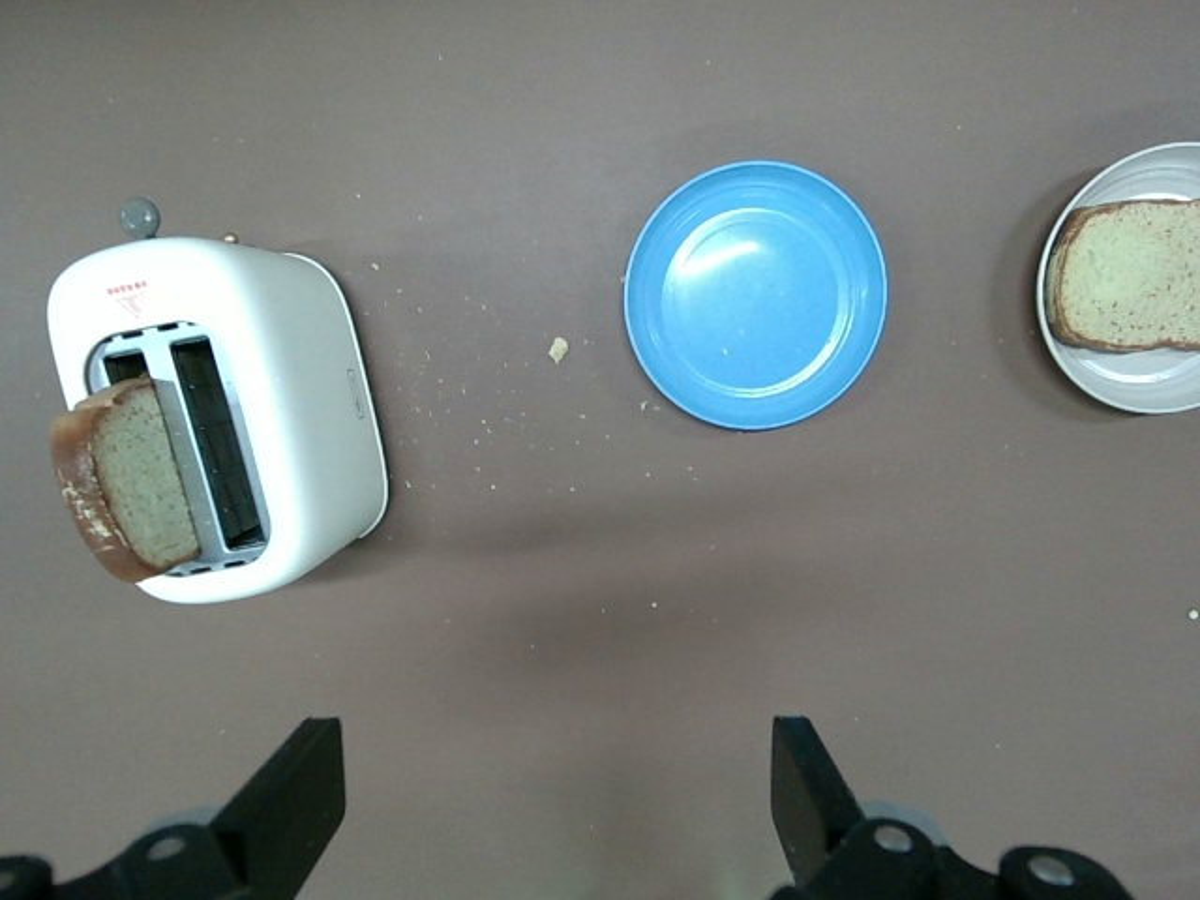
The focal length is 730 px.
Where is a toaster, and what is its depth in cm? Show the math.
Pixel: (239, 329)
Opposite edges: (174, 237), (271, 588)
Span in the image = sqrt((271 - 174)^2 + (588 - 237)^2) = 364 px
Real span ≈ 21.5 cm
Depth = focal length * real span / span in the image = 730 * 21.5 / 364 = 43.1 cm
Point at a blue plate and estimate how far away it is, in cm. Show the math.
Pixel: (756, 280)
Opposite edges: (755, 162), (755, 428)
Span in the image = 428 - 162 = 266 px
Real span ≈ 20.0 cm
Depth = focal length * real span / span in the image = 730 * 20.0 / 266 = 54.9 cm
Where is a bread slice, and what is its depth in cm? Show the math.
Pixel: (109, 449)
Opposite edges: (95, 394), (148, 576)
Span in the image = sqrt((148 - 95)^2 + (576 - 394)^2) = 190 px
Real span ≈ 10.2 cm
Depth = focal length * real span / span in the image = 730 * 10.2 / 190 = 39.2 cm
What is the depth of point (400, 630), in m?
0.624
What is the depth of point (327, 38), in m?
0.545
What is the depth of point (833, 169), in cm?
55.6
